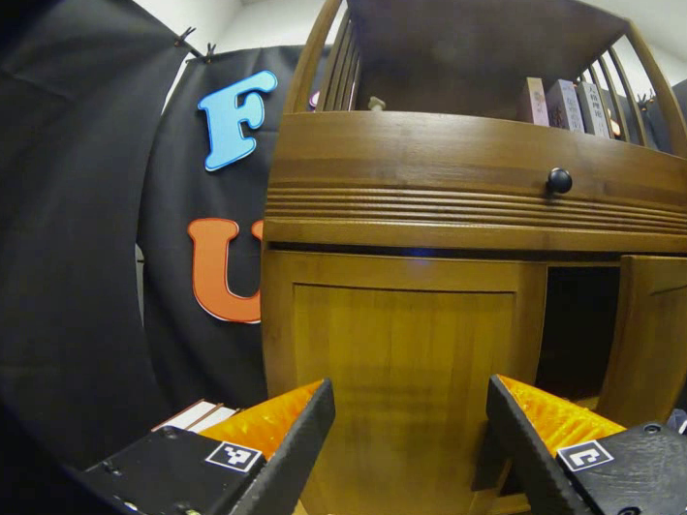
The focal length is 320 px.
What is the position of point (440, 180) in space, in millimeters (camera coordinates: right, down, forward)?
(81, -76, 249)

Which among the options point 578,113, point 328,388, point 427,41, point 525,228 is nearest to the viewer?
point 328,388

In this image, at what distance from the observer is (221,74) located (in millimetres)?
724

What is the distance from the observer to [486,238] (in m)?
0.241

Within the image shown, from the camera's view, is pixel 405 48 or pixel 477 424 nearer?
pixel 477 424

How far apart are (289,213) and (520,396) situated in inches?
9.10

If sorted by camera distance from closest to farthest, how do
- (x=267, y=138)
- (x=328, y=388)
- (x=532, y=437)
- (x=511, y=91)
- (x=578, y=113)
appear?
(x=532, y=437), (x=328, y=388), (x=578, y=113), (x=511, y=91), (x=267, y=138)

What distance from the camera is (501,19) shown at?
35.9 centimetres

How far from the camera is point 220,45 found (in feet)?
2.558

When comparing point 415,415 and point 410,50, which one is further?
point 410,50

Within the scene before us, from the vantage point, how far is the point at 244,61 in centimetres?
72.6

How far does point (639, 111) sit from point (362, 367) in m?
0.626

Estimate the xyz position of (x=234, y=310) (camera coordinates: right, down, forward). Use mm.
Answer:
(-278, 148, 741)

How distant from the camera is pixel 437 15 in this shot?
0.393 m

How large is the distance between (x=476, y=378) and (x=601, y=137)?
0.320 metres

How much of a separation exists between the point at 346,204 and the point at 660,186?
361 millimetres

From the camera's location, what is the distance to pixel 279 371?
0.279 m

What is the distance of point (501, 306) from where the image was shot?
0.249 metres

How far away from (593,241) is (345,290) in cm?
24.1

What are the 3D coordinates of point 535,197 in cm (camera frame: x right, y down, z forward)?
(17.1, -6.2, 23.6)

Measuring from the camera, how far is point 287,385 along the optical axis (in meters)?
0.280

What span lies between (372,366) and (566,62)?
0.756 meters
